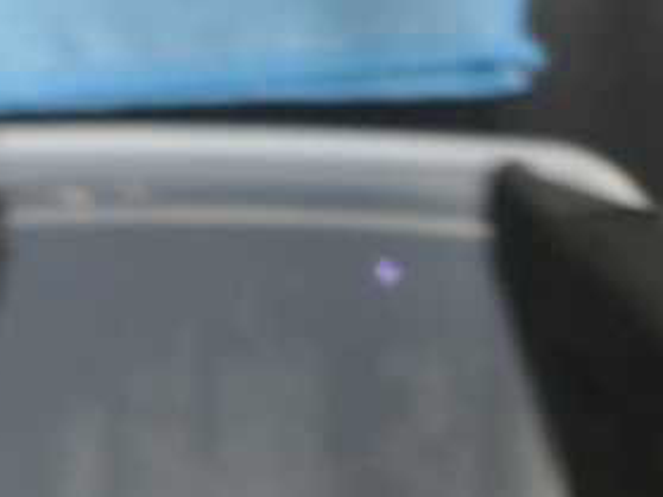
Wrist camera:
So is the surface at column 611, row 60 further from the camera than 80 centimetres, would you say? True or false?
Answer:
False.
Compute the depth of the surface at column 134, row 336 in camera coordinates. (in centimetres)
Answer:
About 36.3 centimetres.
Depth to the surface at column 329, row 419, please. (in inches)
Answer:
About 14.3 inches.
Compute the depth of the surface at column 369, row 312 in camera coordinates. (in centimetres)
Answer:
About 36.4 centimetres.
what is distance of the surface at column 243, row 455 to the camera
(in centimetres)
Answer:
About 36.2 centimetres.
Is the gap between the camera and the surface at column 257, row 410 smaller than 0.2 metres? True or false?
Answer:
False.
